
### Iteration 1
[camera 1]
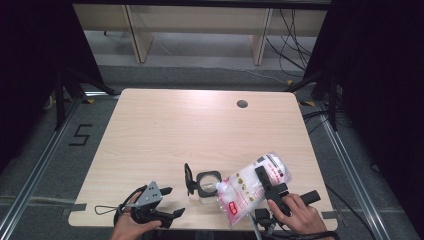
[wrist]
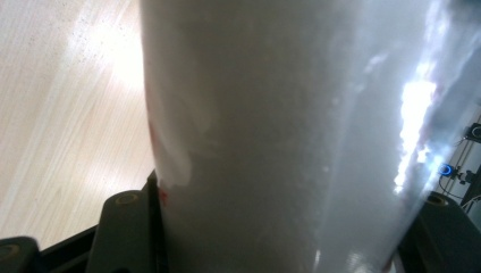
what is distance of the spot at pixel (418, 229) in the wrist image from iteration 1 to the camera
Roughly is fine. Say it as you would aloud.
six centimetres

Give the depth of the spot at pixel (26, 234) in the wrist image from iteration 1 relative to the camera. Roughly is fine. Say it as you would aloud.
twenty-five centimetres


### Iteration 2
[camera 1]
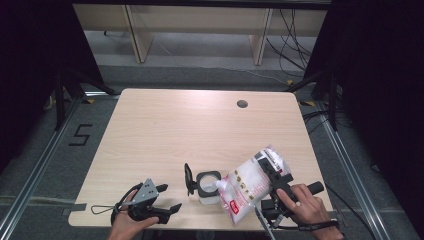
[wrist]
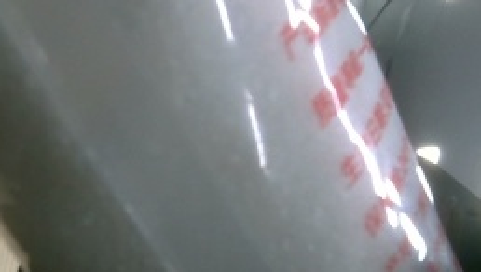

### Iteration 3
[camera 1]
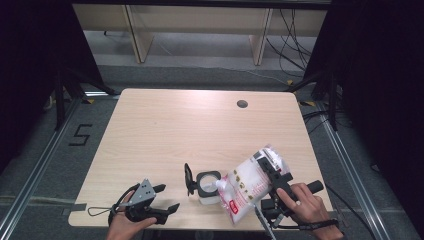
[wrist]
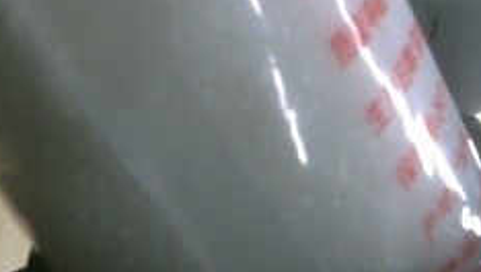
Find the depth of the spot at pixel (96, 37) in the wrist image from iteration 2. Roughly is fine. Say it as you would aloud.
five centimetres

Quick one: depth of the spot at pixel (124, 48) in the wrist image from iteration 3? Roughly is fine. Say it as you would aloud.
five centimetres

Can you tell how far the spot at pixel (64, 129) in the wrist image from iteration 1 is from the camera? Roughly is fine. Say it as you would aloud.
twenty-four centimetres

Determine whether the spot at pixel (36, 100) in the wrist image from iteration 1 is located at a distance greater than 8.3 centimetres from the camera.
yep

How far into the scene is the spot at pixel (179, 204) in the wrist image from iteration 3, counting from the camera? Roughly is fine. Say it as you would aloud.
six centimetres

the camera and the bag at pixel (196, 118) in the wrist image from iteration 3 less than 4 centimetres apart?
nope

